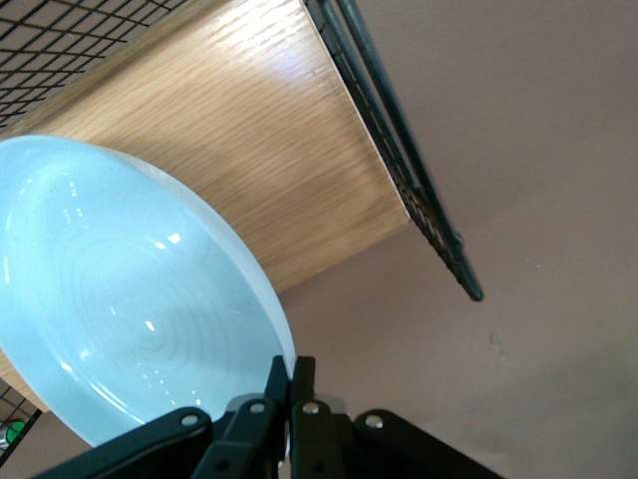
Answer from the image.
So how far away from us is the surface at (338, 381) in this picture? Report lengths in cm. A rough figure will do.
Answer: 48
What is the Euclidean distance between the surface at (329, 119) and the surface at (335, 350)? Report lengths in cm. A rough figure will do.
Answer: 32
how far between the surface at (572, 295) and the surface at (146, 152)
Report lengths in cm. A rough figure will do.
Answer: 46
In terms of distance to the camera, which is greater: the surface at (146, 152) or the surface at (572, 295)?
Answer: surface at (572, 295)
